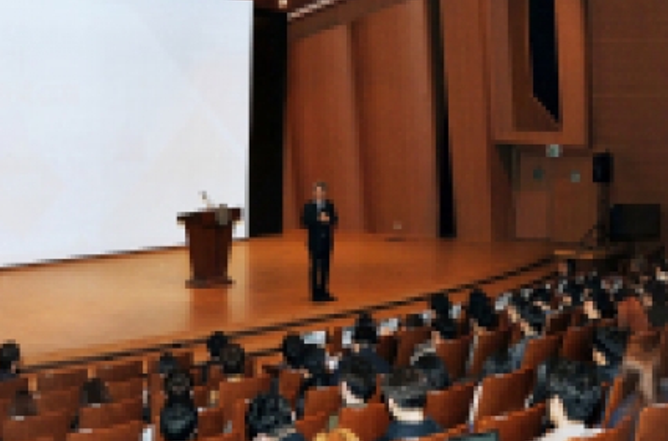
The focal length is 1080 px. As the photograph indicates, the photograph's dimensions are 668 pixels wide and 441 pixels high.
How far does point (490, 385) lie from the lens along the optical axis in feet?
15.2

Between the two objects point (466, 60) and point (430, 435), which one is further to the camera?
point (466, 60)

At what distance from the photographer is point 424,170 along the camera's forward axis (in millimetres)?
17865

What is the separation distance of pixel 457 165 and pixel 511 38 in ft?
7.64

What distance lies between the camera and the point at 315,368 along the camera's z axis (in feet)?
18.3

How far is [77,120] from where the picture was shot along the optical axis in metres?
14.4

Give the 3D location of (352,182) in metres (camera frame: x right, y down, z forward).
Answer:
(0.32, -0.67, 19.10)

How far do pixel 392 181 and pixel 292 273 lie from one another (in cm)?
526

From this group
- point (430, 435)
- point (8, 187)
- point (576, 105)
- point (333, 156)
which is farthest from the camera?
point (333, 156)

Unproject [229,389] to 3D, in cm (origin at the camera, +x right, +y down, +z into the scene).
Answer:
(-54, 87, 561)

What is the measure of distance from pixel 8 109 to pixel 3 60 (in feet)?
2.01

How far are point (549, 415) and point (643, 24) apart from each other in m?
13.3

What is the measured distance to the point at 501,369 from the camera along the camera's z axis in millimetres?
5131

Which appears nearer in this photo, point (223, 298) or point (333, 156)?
point (223, 298)

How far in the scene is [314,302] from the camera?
436 inches

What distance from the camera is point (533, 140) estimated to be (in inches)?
657

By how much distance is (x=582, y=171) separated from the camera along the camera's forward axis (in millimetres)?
17256

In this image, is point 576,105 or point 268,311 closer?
point 268,311

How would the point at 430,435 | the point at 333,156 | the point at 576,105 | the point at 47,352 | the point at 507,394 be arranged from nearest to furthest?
1. the point at 430,435
2. the point at 507,394
3. the point at 47,352
4. the point at 576,105
5. the point at 333,156

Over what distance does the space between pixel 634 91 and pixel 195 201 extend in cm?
676

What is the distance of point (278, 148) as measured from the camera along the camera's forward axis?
18957 mm

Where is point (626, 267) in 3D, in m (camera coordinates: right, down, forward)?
(3.58, 0.57, 13.32)

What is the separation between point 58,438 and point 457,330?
3.00m
